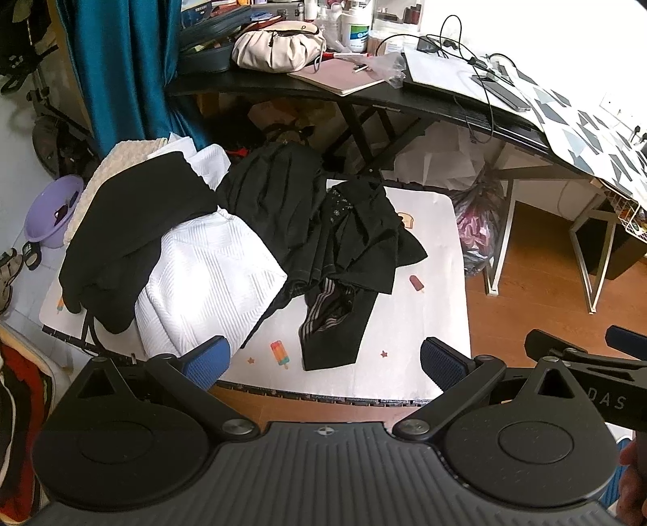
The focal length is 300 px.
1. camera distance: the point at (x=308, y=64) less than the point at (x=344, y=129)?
Yes.
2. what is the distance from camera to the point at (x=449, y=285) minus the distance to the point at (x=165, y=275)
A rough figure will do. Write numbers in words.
Eleven centimetres.
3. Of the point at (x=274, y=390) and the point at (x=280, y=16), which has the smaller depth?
The point at (x=274, y=390).
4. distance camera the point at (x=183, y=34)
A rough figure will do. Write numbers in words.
Fifty-two centimetres.
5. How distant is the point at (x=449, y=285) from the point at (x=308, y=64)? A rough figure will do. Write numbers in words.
Sixty-two centimetres.
